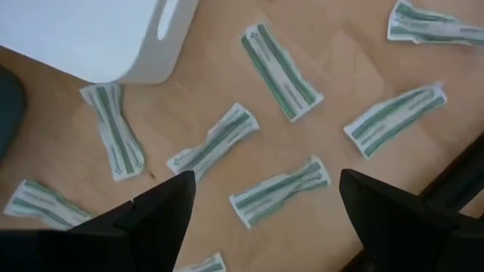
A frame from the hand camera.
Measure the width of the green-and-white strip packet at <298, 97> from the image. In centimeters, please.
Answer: 2.9 cm
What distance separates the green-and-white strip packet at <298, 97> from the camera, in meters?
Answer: 0.213 m
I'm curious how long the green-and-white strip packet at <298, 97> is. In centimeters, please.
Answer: 8.7 cm
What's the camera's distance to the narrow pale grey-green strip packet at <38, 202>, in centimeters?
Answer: 23.0 cm
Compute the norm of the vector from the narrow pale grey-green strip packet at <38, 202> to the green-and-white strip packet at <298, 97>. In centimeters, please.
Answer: 26.1 cm
